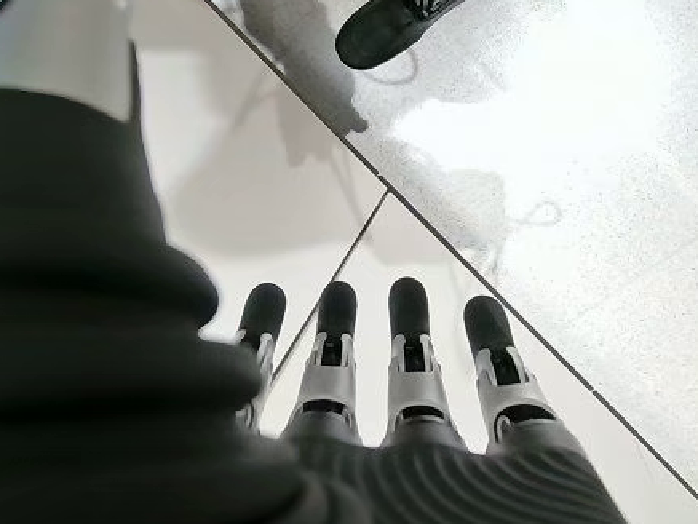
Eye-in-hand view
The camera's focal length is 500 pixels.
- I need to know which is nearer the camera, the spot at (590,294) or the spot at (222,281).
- The spot at (222,281)
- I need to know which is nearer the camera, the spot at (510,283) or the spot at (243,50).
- The spot at (243,50)
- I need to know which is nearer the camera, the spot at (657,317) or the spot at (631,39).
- The spot at (631,39)
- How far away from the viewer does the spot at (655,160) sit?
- 0.585 m
